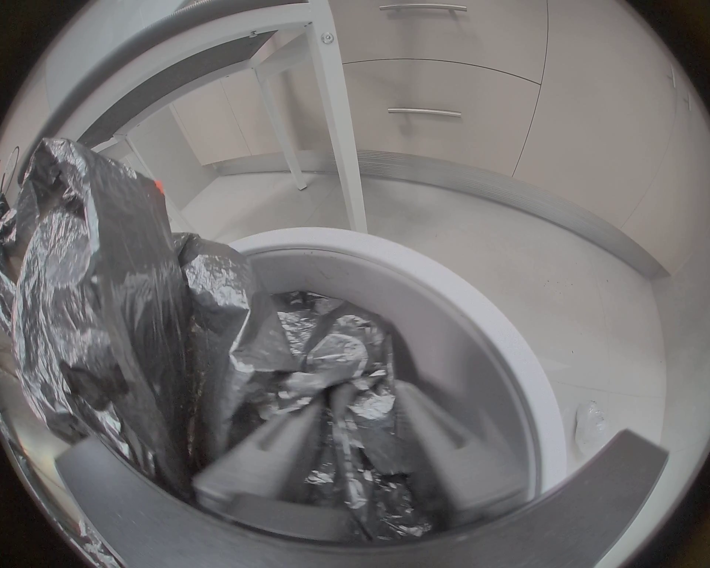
Who's closer to the camera, the spot at 243,156 or the spot at 311,265? the spot at 311,265
How far from the camera would you say the spot at 306,256 is? (Unit: centimetres) 9.3 centimeters
I want to know how far the spot at 505,276 is from the camera. (Unit: centimetres) 32.6 centimeters
Compute the norm of the vector from the spot at 413,331 to the spot at 306,256. (Unit: centimetres) 6.7 centimeters
